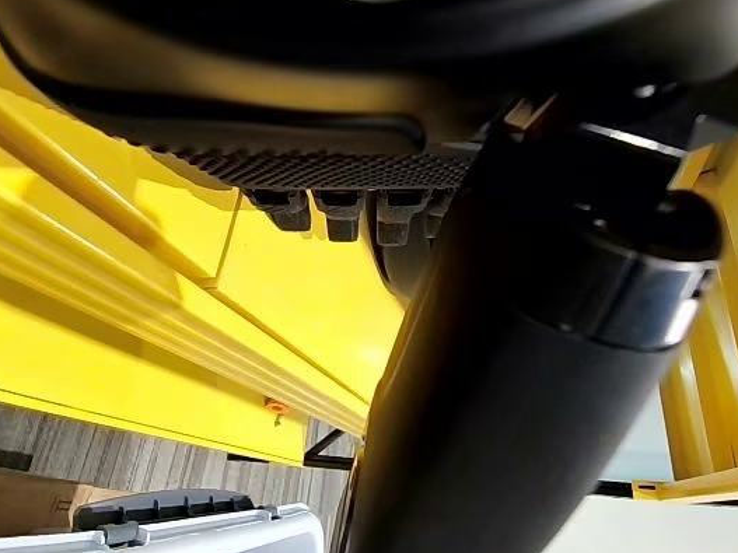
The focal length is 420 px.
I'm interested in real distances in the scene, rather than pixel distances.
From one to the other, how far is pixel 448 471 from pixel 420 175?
0.056 meters

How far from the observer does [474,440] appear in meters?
0.070

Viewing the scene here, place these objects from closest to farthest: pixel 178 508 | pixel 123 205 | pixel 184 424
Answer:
pixel 123 205
pixel 178 508
pixel 184 424

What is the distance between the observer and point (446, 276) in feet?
0.221

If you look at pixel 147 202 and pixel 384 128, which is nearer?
pixel 384 128

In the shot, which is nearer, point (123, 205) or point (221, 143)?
point (221, 143)

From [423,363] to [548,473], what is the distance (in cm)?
2.7

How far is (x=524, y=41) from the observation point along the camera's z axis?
0.158 feet

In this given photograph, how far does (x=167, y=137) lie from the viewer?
6.4cm

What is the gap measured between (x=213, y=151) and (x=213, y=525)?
0.306m

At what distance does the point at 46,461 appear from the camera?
749 millimetres

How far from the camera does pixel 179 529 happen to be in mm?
268

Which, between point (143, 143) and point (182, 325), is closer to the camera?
point (143, 143)

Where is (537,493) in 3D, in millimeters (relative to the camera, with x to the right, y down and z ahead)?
(29, 37, 72)

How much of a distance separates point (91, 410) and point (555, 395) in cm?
58.5

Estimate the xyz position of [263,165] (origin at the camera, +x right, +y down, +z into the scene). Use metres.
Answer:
(-0.020, -0.021, 0.082)

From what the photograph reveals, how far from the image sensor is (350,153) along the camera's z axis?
2.82 inches

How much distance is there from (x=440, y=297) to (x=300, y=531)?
41.2 centimetres

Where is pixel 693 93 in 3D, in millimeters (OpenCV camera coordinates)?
(42, -24, 54)

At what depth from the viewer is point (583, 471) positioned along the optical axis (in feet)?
0.231

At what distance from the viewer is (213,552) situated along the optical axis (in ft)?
0.933

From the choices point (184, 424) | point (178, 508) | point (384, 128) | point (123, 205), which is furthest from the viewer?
point (184, 424)

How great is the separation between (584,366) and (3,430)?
0.914 metres
